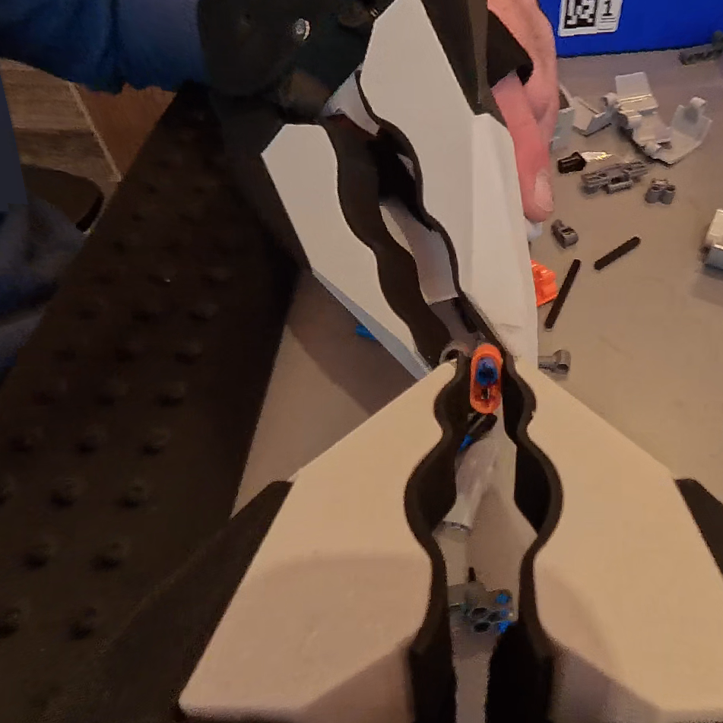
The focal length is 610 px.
Question: From the camera's point of view, which is nearer: the surface at (222, 317) or the surface at (112, 634)?
Answer: The surface at (112, 634), by the look of it.

Question: From the camera's point of view, which is nearer: the surface at (182, 68) or the surface at (170, 340)?
Answer: The surface at (170, 340), by the look of it.

Question: From the camera's point of view, which is nearer: the surface at (16, 516) or the surface at (96, 359)?
Answer: The surface at (16, 516), by the look of it.

Question: the depth at the surface at (67, 363)?
Answer: Close to 10.8in.

